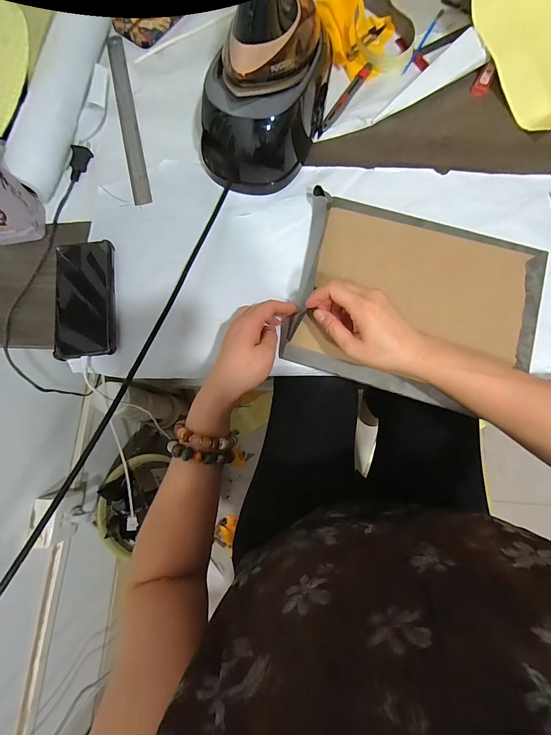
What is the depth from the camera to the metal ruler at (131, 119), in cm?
51.8
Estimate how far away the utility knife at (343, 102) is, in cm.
51.4
